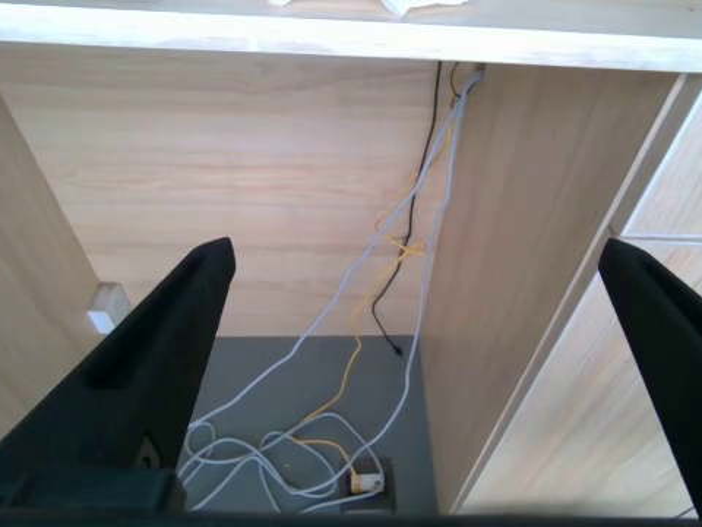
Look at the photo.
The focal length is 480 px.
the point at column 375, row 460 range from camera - 108.7 cm.
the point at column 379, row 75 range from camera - 80.1 cm.
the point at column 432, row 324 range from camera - 110.5 cm.
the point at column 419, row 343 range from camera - 126.0 cm.
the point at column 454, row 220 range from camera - 89.7 cm.
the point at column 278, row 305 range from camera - 122.1 cm.
